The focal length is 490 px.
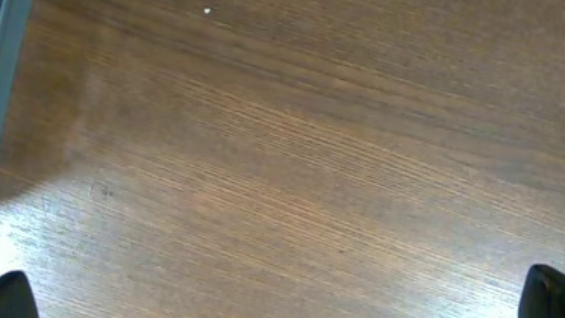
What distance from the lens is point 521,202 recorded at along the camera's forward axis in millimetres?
279

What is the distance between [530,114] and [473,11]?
0.213 feet

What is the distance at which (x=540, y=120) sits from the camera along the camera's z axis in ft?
0.876

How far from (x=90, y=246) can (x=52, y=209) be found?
1.28 inches

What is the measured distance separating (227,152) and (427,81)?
0.120m

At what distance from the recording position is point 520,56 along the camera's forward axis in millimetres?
260

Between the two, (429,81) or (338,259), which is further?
(338,259)

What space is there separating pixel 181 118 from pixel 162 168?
0.033 m

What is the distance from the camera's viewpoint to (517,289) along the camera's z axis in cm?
29.3

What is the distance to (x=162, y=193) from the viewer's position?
29.8cm

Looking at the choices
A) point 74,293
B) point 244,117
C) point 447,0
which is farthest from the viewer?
point 74,293

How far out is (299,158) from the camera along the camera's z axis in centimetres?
28.5

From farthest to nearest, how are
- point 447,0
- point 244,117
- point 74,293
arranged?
point 74,293 → point 244,117 → point 447,0

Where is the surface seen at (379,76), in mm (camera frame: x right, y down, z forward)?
(53, -46, 269)

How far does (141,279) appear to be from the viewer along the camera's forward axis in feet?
1.028

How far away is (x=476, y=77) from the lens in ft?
0.867

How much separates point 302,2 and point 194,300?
192mm

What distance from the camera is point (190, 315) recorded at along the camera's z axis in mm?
317

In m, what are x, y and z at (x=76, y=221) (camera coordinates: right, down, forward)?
(-0.128, 0.039, 0.307)

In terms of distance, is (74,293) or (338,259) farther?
(74,293)

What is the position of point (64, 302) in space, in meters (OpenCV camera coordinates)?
(-0.140, 0.092, 0.322)

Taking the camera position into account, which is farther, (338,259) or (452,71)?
(338,259)
